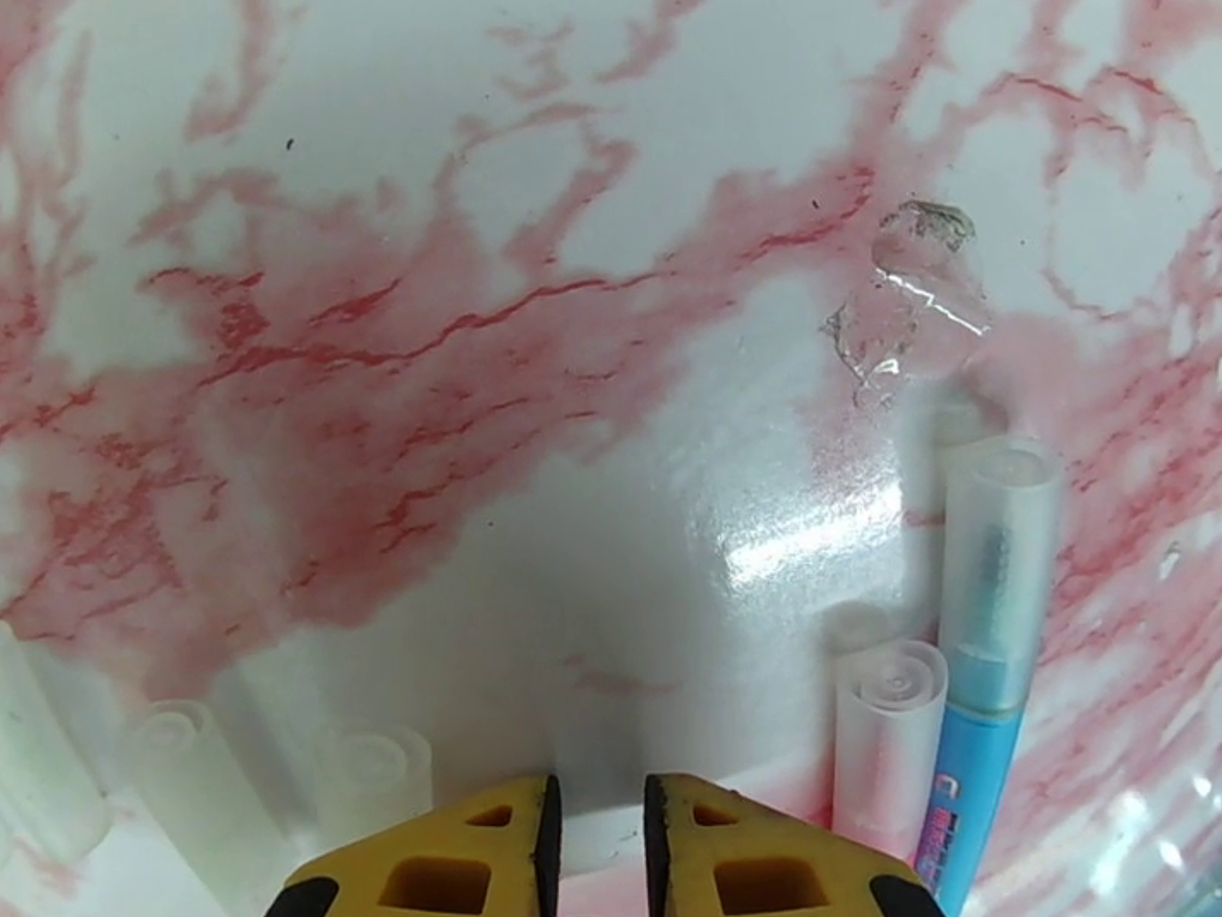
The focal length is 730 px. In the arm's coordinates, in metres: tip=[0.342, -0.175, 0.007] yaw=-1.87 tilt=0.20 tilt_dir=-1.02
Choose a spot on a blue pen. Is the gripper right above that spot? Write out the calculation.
Blue pen: at (976, 772)
Spot straight below the gripper: (619, 789)
Gap right in the picture ~ 0.052 m
Gap up in the picture ~ 0.000 m
Picture right, in the arm's axes = (cos(yaw), sin(yaw)) = (cos(-1.87), sin(-1.87)) = (-0.295, -0.956)
Picture up, in the arm's axes = (-sin(yaw), cos(yaw)) = (0.956, -0.295)
Move = gap right * picture right + gap up * picture up = 0.052 * (-0.295, -0.956) + 0.000 * (0.956, -0.295) = (-0.015, -0.050) m
Goal = tip + move = (0.342, -0.175) + (-0.015, -0.050) = (0.327, -0.225) m
Distance to move = sqrt((-0.015)**2 + (-0.050)**2) = 0.052 m
Lined up (within 0.02 m)? 0.052 >= 0.02, so no
